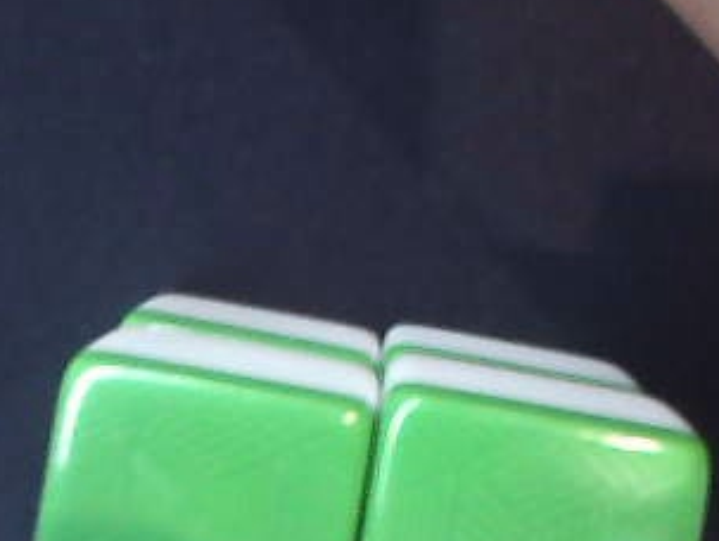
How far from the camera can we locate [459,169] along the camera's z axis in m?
0.152

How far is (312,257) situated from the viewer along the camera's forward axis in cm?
15.4

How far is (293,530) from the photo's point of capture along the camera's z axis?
0.368 feet

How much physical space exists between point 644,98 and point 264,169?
0.177 feet

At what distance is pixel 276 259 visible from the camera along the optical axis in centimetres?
15.5

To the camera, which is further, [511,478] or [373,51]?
[373,51]

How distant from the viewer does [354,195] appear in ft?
0.502

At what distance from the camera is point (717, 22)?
0.134 meters

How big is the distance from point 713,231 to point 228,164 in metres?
0.068

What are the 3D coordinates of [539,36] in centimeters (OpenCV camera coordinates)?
(2.5, -3.3, 14.9)

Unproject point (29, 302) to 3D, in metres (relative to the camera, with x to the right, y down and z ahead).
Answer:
(-0.049, 0.005, 0.157)

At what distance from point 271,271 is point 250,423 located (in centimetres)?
4.6

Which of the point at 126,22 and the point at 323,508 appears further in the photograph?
the point at 126,22

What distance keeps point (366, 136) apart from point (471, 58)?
1.8 centimetres

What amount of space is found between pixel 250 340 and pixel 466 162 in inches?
1.68

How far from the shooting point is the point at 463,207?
15.3cm

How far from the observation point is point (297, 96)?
15.2 cm

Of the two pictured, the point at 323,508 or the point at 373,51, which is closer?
the point at 323,508

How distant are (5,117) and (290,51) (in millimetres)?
43

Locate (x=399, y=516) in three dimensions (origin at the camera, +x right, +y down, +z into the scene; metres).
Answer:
(0.004, 0.025, 0.111)

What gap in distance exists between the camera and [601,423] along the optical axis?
0.362ft
